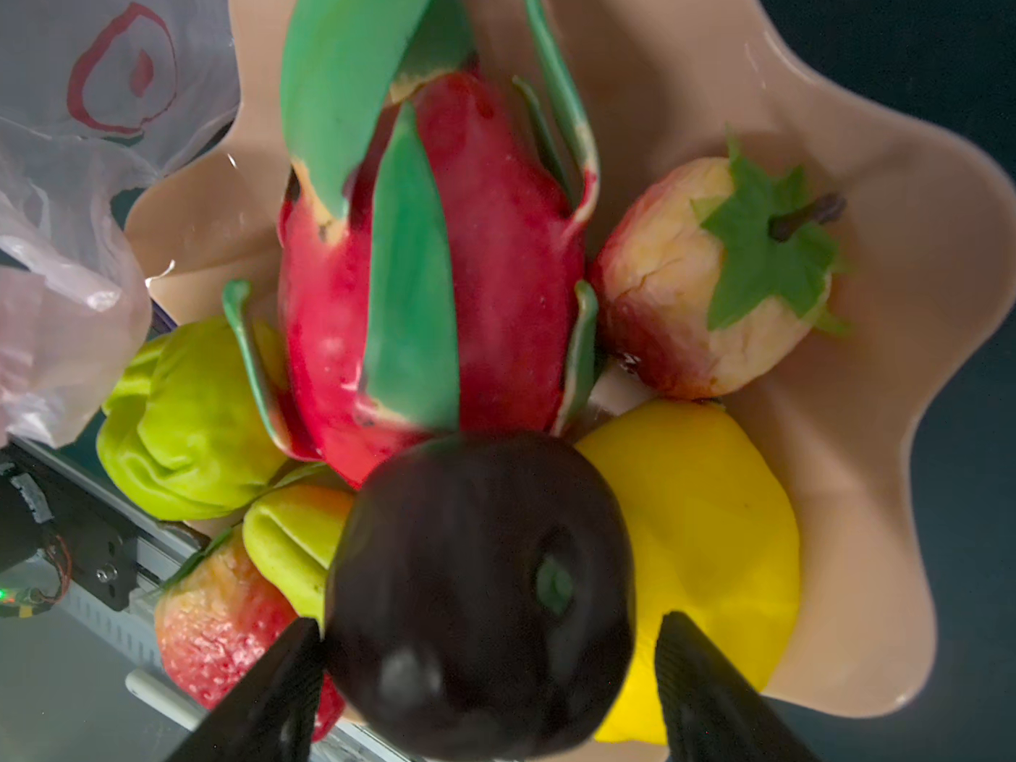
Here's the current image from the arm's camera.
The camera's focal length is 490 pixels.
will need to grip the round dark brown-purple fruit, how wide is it about 56 mm
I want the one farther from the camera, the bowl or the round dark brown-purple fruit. the bowl
